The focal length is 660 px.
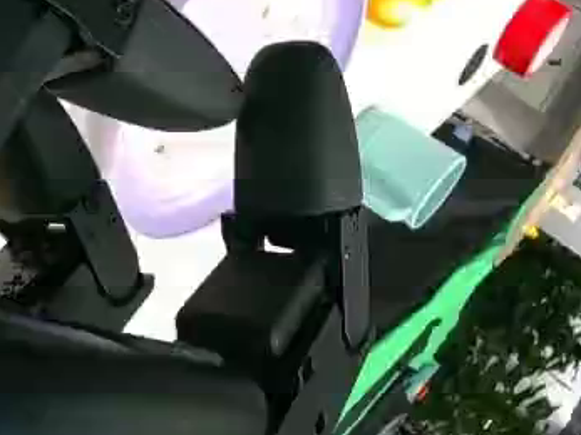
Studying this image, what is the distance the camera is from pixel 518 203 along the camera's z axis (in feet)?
3.814

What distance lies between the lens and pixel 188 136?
1.224ft

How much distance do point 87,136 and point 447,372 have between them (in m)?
4.091

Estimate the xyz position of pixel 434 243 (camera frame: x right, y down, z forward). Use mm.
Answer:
(235, 43, 1079)

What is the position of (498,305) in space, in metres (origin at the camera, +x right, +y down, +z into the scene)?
(1.228, 0.524, 3.893)

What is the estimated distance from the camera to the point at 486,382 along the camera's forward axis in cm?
400.9

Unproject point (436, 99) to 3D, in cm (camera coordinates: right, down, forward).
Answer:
(16.2, -13.1, 73.8)

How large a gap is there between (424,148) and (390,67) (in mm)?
75

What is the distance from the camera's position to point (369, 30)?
0.489 metres

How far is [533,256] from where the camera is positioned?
12.308 ft

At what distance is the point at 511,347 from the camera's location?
3.902 meters

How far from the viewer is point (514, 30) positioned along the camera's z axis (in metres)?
0.777

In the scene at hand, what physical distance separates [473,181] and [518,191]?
8.4 cm

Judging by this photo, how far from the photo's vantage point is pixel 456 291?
118.1 centimetres

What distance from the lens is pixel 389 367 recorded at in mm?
1113
